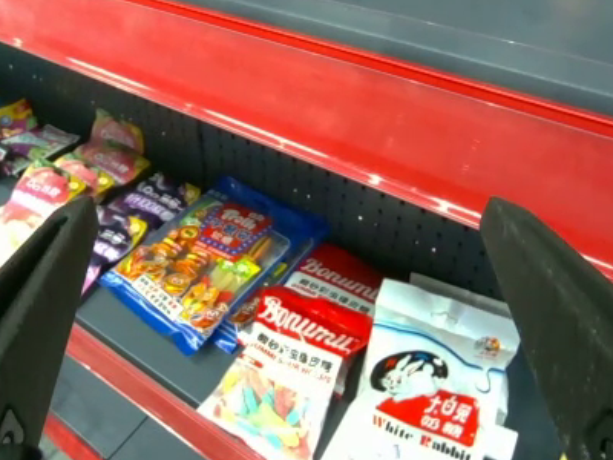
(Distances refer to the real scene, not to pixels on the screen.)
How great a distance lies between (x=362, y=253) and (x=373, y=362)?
205mm

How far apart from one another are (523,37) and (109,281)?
53.6cm

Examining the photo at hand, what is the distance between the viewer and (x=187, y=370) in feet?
1.766

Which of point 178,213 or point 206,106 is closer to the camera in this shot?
point 206,106

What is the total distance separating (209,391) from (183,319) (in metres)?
0.082

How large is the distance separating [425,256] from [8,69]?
0.833m

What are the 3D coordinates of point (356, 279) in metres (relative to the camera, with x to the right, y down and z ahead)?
(0.060, 0.062, 0.634)

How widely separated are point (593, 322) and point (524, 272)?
2.1 centimetres

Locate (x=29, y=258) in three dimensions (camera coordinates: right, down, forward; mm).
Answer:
(-54, 6, 94)

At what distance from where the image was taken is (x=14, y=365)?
0.077 m

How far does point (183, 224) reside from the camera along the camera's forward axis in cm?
65.7

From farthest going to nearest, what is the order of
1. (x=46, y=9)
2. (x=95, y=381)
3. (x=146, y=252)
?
(x=95, y=381) > (x=146, y=252) > (x=46, y=9)

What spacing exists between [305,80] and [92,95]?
767mm

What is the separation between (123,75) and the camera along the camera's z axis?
0.694 ft

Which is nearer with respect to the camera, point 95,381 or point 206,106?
point 206,106

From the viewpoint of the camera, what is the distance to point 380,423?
0.482 m

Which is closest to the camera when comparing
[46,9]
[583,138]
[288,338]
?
[583,138]

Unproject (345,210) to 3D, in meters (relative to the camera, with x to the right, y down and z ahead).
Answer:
(0.050, -0.024, 0.665)

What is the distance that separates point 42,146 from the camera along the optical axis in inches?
31.53

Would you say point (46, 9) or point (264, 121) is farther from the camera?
point (46, 9)

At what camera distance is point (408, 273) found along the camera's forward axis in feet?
2.163

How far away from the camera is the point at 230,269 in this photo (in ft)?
1.980

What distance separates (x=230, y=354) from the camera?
0.555 m
